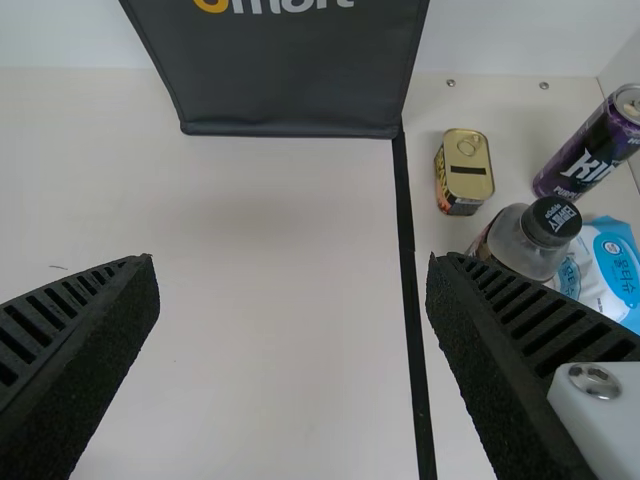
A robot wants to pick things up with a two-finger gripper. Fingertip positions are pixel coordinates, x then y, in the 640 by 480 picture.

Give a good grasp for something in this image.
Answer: [[428, 178], [492, 204]]

